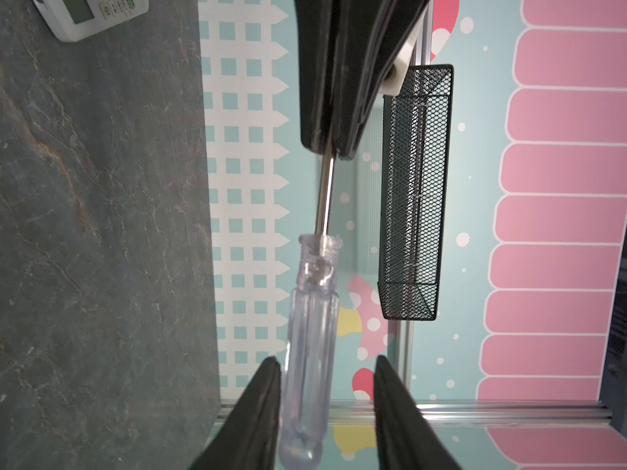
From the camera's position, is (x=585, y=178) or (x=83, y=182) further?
(x=585, y=178)

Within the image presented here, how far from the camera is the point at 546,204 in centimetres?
56.7

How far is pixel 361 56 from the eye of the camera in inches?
2.87

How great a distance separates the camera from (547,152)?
544 mm

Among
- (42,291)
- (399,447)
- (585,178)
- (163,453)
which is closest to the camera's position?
(399,447)

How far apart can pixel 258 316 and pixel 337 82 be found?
61.0 centimetres

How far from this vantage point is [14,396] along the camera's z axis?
0.214 m

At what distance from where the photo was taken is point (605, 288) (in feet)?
1.977

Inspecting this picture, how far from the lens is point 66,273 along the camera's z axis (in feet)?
0.816

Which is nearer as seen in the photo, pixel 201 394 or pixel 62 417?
pixel 62 417

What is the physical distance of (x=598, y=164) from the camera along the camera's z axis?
1.788ft

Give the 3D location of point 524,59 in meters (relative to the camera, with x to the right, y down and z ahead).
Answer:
(0.437, -0.340, 0.508)

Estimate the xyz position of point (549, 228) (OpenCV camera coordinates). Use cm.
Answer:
(54.5, -1.3, 57.8)

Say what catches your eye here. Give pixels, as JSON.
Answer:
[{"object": "clear handle", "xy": [315, 310]}]

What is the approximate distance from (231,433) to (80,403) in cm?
30.2

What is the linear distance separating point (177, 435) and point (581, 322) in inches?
35.40

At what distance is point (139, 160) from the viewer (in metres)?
0.337

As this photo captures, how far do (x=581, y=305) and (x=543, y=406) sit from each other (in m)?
0.255
